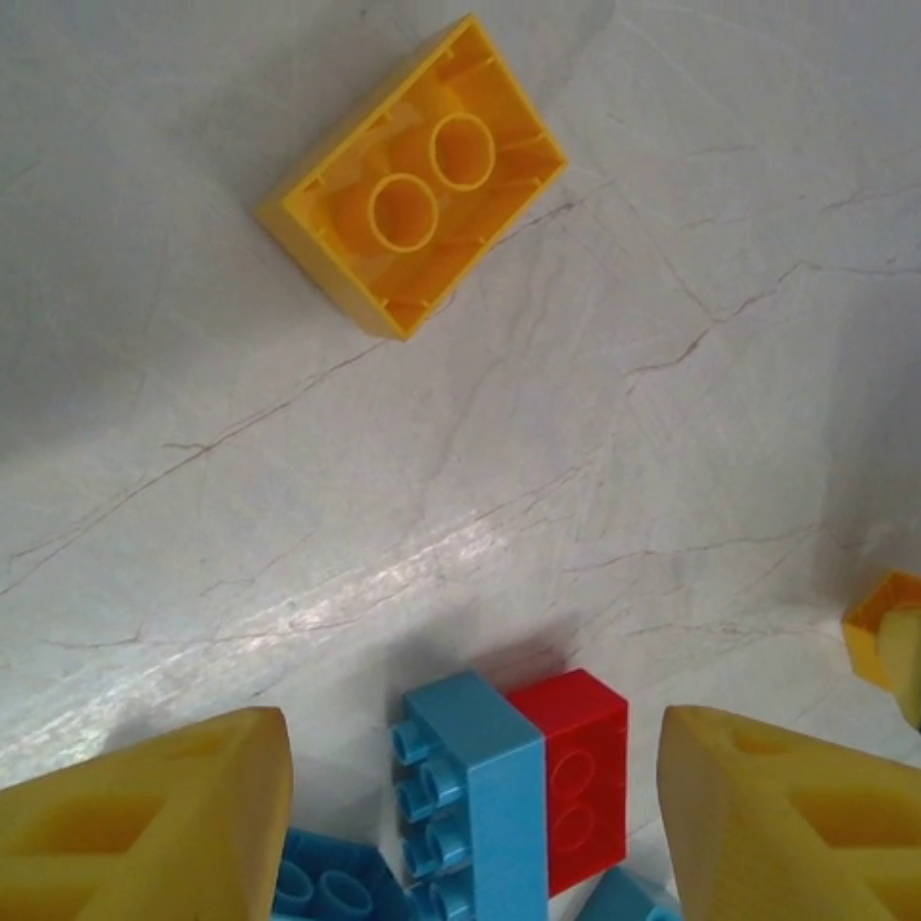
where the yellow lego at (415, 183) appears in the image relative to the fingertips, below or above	above
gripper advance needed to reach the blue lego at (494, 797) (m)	0.043
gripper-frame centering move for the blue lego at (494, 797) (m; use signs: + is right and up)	(0.005, -0.060)
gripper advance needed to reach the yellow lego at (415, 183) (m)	0.070
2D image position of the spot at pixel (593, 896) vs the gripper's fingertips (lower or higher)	lower
